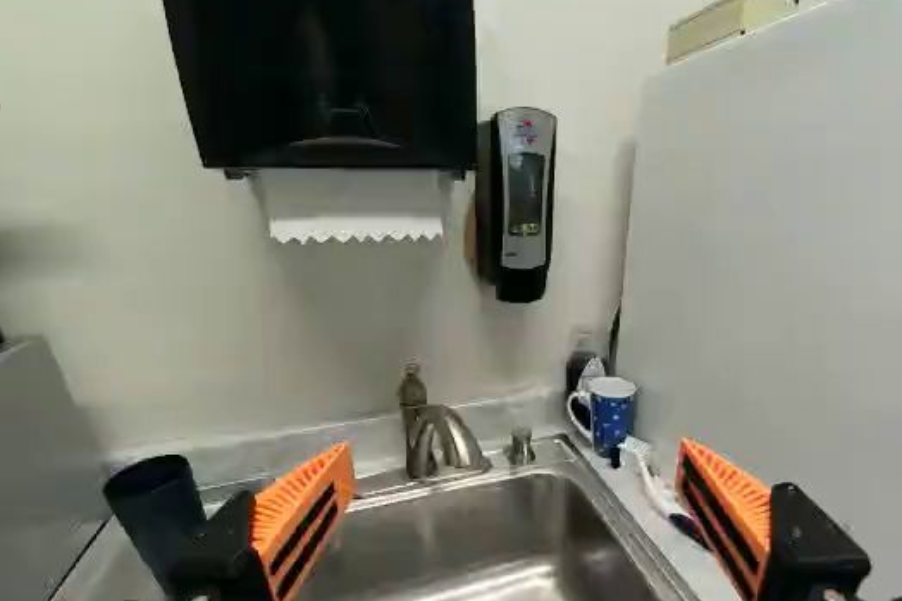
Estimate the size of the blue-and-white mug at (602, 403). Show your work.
Actual size ~ 12.1 cm
Edge pixels: (587, 385), (628, 433)
Size in pixels = sqrt((628 - 587)**2 + (433 - 385)**2) = 63 px
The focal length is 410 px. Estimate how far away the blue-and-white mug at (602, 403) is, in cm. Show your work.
Depth = focal length * actual size / size in pixels = 410 * 12.1 / 63 = 78.7 cm
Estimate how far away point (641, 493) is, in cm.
71.6
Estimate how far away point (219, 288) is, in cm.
64.7
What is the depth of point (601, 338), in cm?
87.0
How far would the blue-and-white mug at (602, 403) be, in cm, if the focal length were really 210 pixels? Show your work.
Depth = focal length * actual size / size in pixels = 210 * 12.1 / 63 = 40.3 cm
